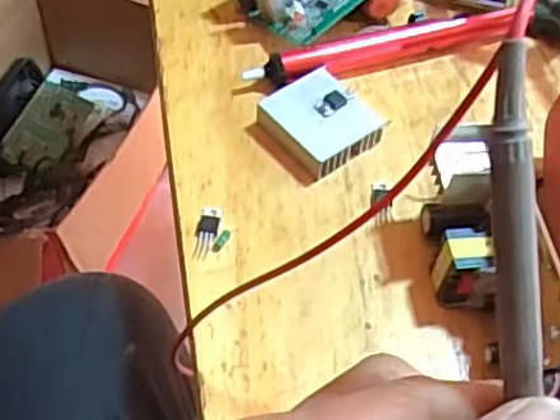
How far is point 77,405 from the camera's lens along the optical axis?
1.316 feet

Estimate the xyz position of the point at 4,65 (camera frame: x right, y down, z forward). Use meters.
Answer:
(-0.365, -0.191, 1.039)

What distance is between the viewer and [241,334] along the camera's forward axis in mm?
356

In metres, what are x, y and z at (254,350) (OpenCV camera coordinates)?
(-0.012, 0.064, 0.353)

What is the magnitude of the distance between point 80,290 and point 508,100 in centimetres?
30.4

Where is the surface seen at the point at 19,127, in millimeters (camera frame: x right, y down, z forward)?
(-344, -109, 1034)

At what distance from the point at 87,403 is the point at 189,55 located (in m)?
0.206

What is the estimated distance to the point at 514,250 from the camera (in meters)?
0.188

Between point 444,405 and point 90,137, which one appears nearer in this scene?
point 444,405

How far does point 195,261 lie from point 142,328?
0.239 ft

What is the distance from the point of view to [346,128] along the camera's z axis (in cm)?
41.0

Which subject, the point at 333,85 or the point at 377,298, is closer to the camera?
the point at 377,298

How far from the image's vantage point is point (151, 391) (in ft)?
1.371

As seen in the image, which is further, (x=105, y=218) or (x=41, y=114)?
(x=41, y=114)

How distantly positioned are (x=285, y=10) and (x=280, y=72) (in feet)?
0.150

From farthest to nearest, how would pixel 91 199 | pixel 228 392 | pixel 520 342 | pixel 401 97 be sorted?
pixel 91 199 > pixel 401 97 > pixel 228 392 > pixel 520 342

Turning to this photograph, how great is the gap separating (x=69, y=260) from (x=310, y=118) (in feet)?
1.590

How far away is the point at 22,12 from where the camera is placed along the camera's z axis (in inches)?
41.05

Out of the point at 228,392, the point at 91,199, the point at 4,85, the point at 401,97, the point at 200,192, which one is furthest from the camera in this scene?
the point at 4,85

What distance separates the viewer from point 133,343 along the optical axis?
0.421 m

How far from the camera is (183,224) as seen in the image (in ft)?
1.287

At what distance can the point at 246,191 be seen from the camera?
0.404 m

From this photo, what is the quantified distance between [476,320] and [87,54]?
0.922 metres
